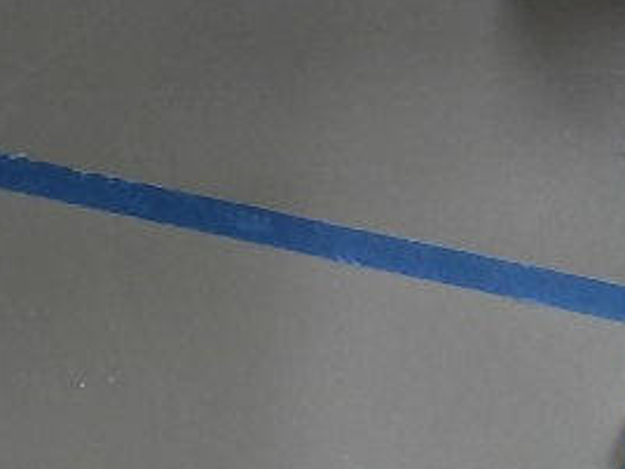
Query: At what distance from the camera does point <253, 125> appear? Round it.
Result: 30 cm.
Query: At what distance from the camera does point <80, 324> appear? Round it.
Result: 31 cm.
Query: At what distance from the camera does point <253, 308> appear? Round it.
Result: 30 cm.
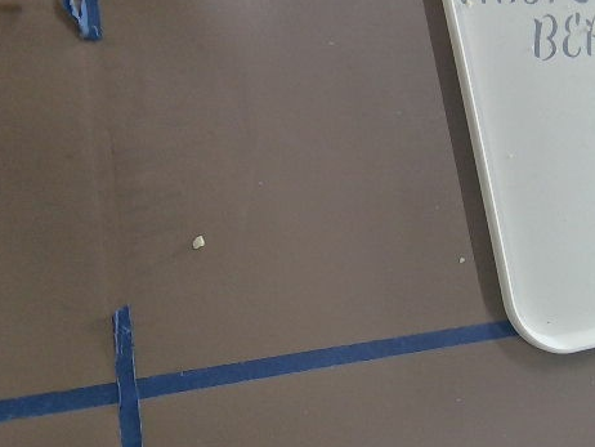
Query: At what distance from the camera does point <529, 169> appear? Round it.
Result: 36 cm.
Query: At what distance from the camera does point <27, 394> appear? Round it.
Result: 28 cm.
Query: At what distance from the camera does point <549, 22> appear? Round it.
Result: 38 cm.
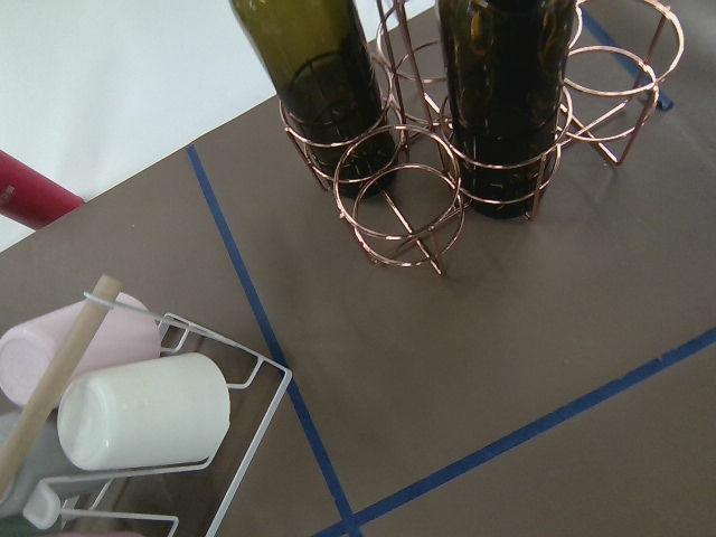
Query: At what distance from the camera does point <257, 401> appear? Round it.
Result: 45 cm.
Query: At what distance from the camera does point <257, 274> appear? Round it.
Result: 48 cm.
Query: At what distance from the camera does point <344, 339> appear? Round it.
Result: 45 cm.
